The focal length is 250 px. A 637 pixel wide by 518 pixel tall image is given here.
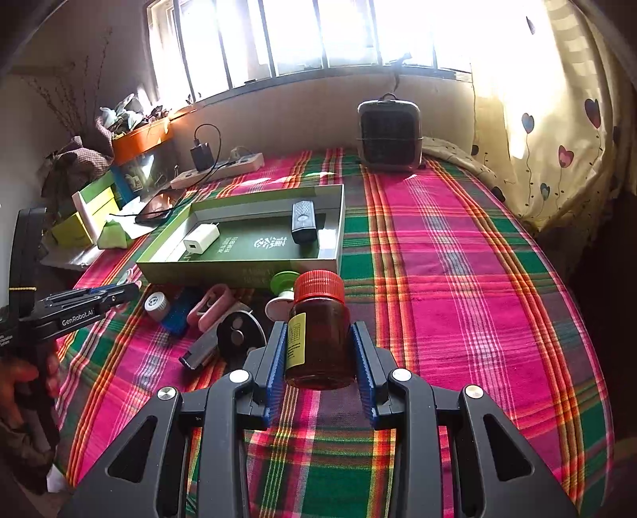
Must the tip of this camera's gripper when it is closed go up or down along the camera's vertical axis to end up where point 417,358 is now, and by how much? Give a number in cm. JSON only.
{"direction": "down", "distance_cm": 2.8}

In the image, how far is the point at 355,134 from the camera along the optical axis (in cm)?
56.0

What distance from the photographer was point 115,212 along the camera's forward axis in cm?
51.8

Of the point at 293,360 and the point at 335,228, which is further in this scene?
the point at 335,228

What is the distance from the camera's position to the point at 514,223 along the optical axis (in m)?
0.254

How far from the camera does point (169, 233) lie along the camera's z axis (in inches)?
11.72

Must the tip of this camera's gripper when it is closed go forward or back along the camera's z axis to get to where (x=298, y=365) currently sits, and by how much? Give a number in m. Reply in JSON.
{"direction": "back", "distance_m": 0.035}

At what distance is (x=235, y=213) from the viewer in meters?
0.343

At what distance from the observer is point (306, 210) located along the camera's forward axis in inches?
11.07

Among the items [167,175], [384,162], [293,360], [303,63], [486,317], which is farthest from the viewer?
[167,175]

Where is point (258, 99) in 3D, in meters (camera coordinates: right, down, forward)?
(-0.162, -0.457, 0.539)

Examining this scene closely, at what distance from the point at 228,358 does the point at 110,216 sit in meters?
0.402

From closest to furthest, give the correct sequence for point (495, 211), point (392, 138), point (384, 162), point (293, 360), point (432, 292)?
point (293, 360) < point (432, 292) < point (495, 211) < point (392, 138) < point (384, 162)

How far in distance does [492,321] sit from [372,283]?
114 mm

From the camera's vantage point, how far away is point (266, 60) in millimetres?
479

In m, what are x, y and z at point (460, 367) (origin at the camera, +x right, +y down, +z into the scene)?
(0.101, 0.071, 0.142)

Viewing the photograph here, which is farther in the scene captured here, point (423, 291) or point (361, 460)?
point (423, 291)

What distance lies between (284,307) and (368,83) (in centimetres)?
58.0

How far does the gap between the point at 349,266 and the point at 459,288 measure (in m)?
0.108

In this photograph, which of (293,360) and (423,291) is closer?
(293,360)

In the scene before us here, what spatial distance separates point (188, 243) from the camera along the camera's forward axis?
0.939ft

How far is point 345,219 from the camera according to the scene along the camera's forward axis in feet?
0.999

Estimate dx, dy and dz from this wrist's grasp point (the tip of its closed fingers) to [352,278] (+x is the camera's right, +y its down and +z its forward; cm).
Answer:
(3.1, -2.6, 9.6)

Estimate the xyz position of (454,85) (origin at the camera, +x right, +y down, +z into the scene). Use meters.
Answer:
(0.339, -0.451, 0.410)

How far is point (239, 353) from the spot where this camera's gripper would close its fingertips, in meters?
0.074

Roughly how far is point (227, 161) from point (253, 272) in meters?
0.457

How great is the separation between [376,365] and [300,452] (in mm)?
90
